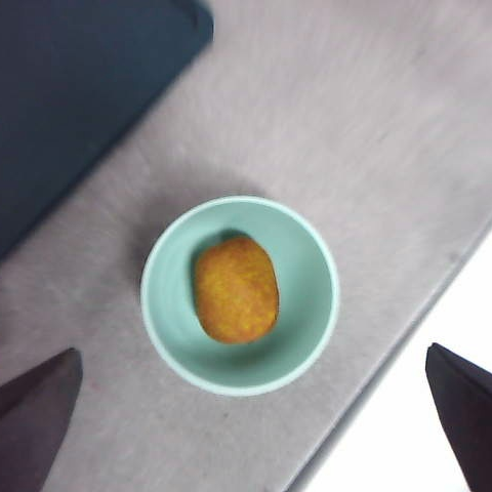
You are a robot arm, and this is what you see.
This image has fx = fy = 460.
Operator check: the orange-tan fruit left or right of TCP?
Left, judging by the image.
What's the spacing between the jaw tips and the mint-green bowl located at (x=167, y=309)? Round it.
Estimated at 19 cm.
fingertips to the orange-tan fruit, forward component along the approach axis only? Round it.
Roughly 16 cm.
